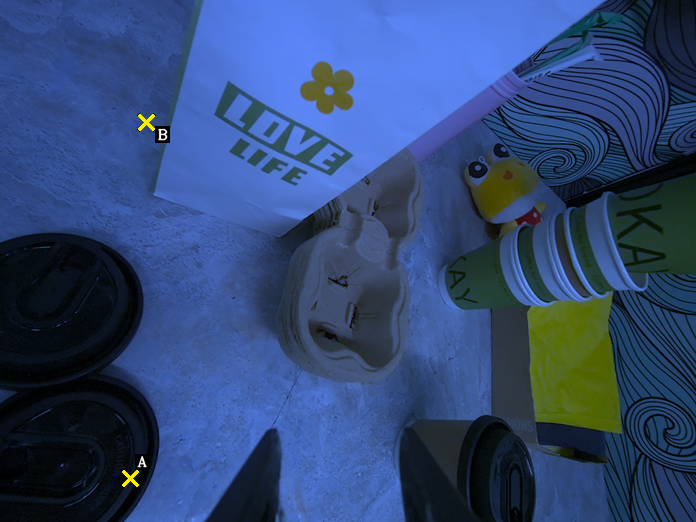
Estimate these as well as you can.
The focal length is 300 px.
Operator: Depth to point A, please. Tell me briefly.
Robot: The camera is 16.3 cm from point A.
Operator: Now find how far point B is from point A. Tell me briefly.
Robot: 23.8 cm or so.
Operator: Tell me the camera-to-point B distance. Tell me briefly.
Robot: About 24.3 cm from the camera.
